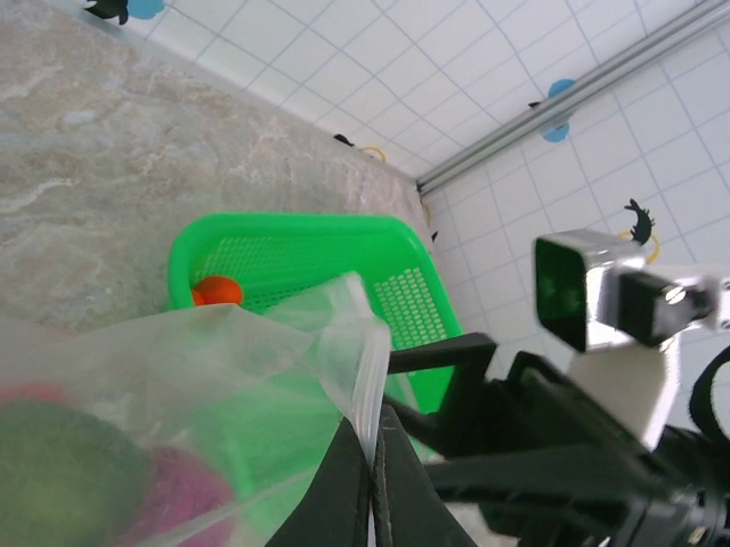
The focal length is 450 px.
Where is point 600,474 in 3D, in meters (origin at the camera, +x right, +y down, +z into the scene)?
(0.070, 0.059, 0.130)

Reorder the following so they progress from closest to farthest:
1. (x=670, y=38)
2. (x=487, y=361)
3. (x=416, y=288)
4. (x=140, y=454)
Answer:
(x=487, y=361), (x=140, y=454), (x=416, y=288), (x=670, y=38)

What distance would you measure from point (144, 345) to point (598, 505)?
0.311 m

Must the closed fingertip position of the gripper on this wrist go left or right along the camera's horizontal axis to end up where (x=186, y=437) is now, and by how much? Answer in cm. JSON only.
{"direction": "left", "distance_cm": 12.5}

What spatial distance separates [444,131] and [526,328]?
1.272ft

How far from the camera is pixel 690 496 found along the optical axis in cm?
13.5

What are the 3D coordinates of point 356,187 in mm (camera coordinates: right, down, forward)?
(-12, -143, 725)

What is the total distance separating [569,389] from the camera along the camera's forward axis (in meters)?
0.188

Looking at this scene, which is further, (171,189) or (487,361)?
(171,189)

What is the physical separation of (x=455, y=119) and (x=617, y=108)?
267 mm

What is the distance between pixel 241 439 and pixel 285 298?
0.726 feet

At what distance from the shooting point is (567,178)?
0.783m

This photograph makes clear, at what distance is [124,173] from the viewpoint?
0.420 meters

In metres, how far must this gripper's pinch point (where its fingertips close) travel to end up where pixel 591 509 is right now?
0.078

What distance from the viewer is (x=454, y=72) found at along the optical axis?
0.692 metres

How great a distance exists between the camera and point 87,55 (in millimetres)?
439

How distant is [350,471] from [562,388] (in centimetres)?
15.1

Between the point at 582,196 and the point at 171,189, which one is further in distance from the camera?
the point at 582,196

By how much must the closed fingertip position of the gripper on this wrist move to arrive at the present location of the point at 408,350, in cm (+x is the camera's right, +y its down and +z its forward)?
(2.0, 0.2, 11.5)

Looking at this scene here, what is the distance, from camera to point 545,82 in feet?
2.468

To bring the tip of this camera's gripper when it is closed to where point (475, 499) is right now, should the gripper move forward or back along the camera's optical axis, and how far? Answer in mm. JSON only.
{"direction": "forward", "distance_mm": 34}

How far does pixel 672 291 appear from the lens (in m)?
0.144

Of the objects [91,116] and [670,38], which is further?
[670,38]

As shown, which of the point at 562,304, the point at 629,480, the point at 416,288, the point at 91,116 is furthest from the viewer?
the point at 416,288

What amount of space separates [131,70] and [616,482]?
549 millimetres

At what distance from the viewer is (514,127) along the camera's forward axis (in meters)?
0.829

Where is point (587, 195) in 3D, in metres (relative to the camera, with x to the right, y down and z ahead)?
(0.382, -0.137, 0.757)
